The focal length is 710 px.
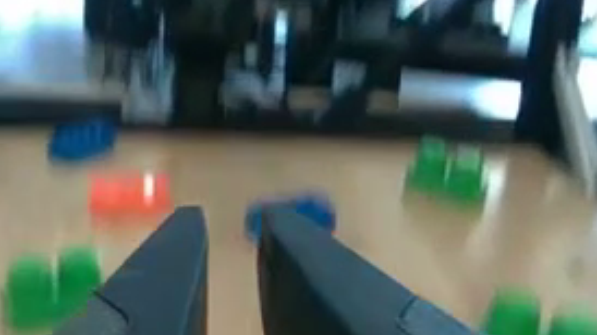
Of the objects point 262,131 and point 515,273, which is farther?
point 262,131

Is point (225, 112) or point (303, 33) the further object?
point (303, 33)

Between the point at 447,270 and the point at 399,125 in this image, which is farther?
the point at 399,125

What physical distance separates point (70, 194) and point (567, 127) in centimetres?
48.6

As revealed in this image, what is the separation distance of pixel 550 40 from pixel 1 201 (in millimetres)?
562

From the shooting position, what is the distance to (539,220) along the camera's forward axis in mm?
637

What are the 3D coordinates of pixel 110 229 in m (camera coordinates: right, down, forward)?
(-0.147, 0.049, 0.536)

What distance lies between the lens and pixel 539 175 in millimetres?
738

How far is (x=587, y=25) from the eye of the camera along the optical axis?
75.9cm

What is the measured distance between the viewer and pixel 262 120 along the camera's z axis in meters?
0.757

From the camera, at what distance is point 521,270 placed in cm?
55.0

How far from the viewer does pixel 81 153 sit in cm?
64.9

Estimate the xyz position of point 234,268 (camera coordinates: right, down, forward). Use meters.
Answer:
(-0.047, 0.071, 0.503)

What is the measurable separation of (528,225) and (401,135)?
0.635 ft

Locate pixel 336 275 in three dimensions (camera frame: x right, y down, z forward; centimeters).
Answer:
(0.4, 1.2, 8.3)

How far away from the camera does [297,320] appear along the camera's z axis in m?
0.085

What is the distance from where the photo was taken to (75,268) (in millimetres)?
419

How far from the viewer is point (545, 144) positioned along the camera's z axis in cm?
80.0

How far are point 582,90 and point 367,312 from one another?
73.7 cm

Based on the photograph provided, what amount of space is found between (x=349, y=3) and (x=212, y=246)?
0.618m

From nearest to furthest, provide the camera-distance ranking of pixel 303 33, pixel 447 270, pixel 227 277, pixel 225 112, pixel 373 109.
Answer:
pixel 227 277 → pixel 447 270 → pixel 225 112 → pixel 373 109 → pixel 303 33

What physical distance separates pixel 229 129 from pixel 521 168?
0.963ft

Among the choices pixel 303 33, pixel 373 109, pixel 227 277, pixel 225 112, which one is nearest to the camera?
pixel 227 277
